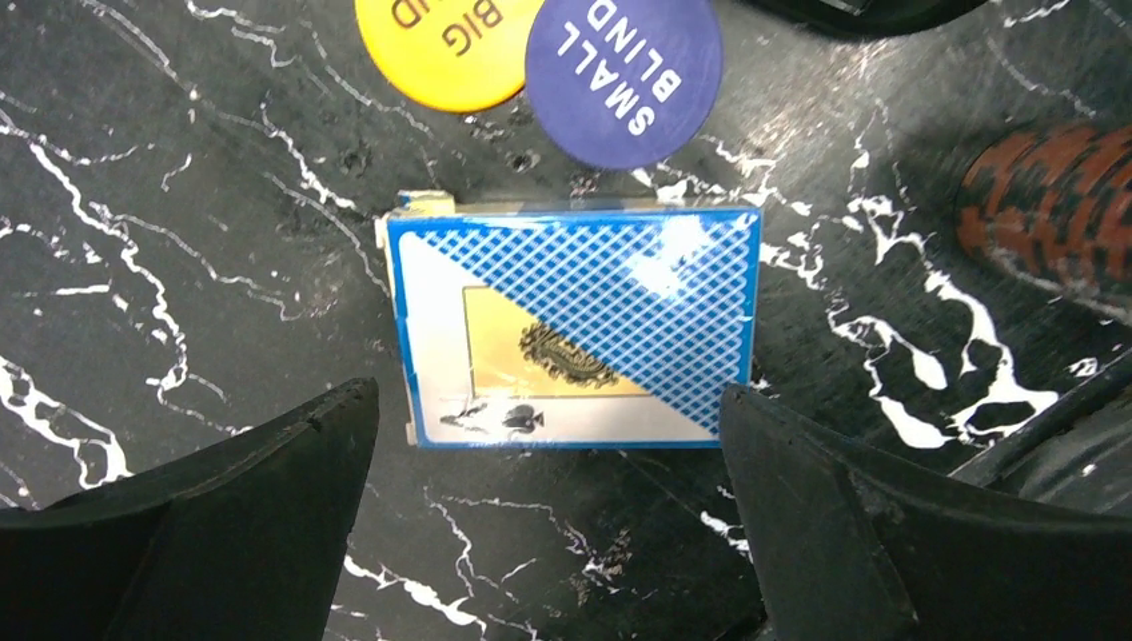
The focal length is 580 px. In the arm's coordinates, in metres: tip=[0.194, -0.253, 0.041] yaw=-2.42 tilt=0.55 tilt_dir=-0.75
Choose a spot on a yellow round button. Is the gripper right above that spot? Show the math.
Yellow round button: at (446, 46)
Going straight down, the gripper lands at: (546, 391)
Error right in the image ≈ -0.025 m
Error up in the image ≈ 0.084 m
Image right, in the arm's axes = (cos(yaw), sin(yaw)) = (cos(-2.42), sin(-2.42)) = (-0.751, -0.661)
Image up, in the arm's axes = (-sin(yaw), cos(yaw)) = (0.661, -0.751)
Move = error right · image right + error up · image up = -0.025 · (-0.751, -0.661) + 0.084 · (0.661, -0.751) = (0.074, -0.047) m
New position = tip + move = (0.194, -0.253) + (0.074, -0.047) = (0.268, -0.300) m
Length of the move = √(0.074² + (-0.047)²) = 0.088 m
Lined up (within 0.02 m)? 0.088 ≥ 0.02, so no
